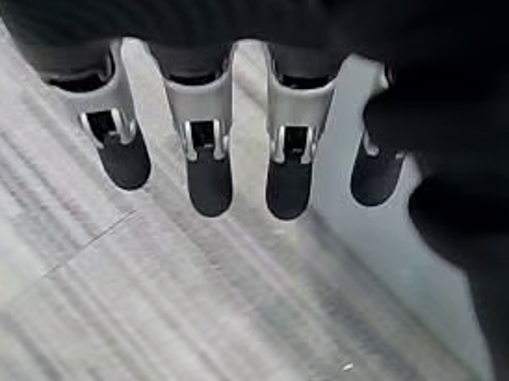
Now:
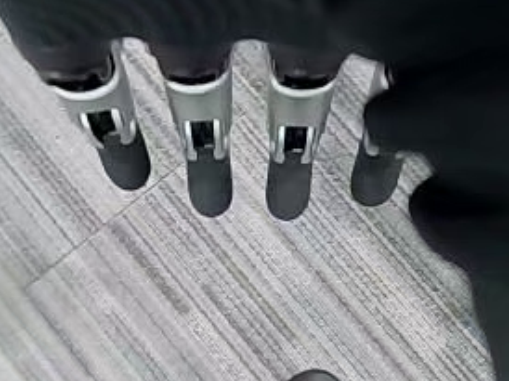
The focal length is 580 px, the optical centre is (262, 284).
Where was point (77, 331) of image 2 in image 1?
out of view
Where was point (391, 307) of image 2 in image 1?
out of view
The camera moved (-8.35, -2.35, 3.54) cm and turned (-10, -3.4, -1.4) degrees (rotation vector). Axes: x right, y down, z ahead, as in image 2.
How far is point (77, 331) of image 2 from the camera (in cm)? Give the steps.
Same point in image 1: out of view, so can't triangulate
Depth by eye ≈ 58.0 cm
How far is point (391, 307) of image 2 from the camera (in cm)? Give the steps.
Same point in image 1: out of view, so can't triangulate
Depth by eye ≈ 57.8 cm
